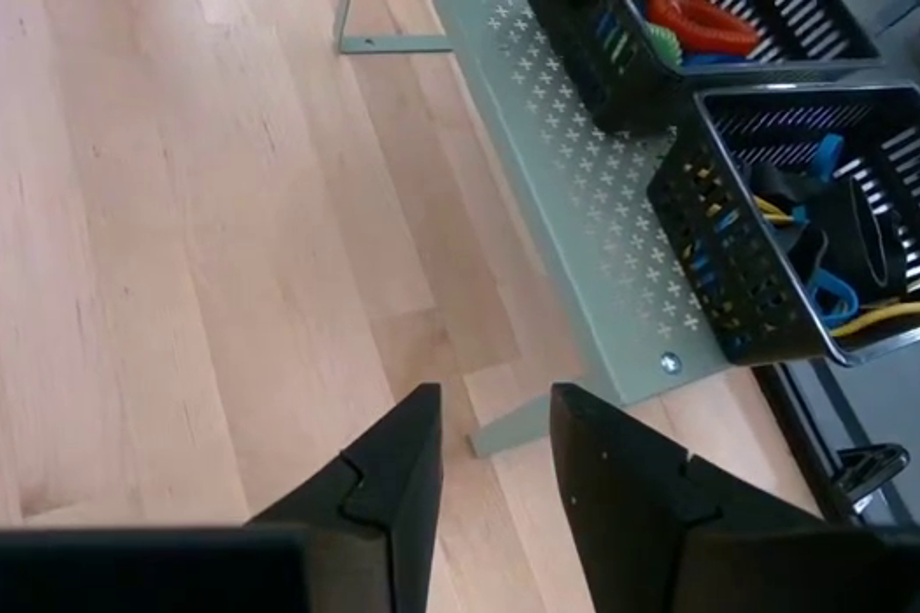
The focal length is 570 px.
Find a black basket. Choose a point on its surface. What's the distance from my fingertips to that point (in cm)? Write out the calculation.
Where the fingertips would meet: at (505, 410), depth ≈ 10.9 cm
Black basket: at (815, 46), depth ≈ 28.9 cm
Ahead = object depth − fingertip depth = 28.9 − 10.9 = 18.0 cm
Right of the fingertips ≈ 17.7 cm
Down from the fingertips ≈ -15.5 cm
Straight-line distance = √(ahead² + right² + down²) = √(18.0² + 17.7² + (-15.5)²) = 29.6 cm
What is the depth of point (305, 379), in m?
0.33
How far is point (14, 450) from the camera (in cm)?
26.9
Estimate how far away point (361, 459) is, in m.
0.07
